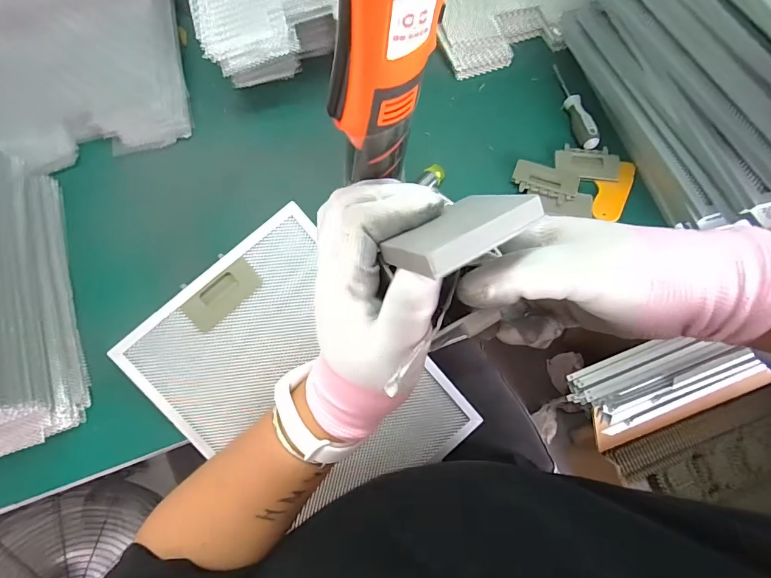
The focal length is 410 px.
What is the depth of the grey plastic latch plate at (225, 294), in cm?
46.0
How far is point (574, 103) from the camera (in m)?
0.59
